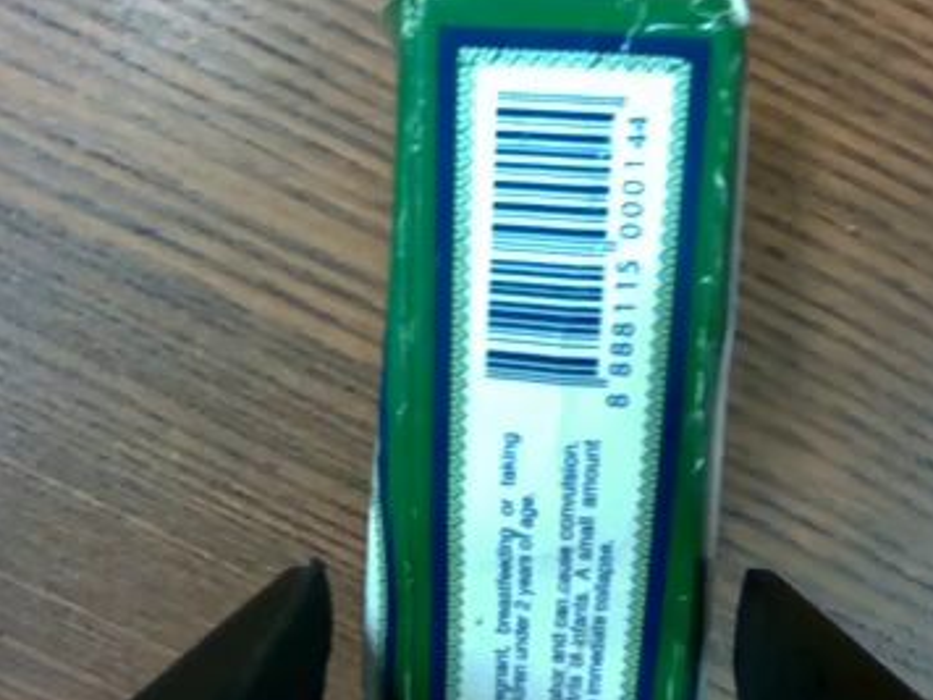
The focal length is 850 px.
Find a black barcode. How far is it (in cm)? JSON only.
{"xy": [554, 129], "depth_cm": 6.7}
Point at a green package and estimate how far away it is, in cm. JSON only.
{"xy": [572, 35], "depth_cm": 6.5}
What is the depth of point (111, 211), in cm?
10.1
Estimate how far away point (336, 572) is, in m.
0.11
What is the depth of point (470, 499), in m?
0.07
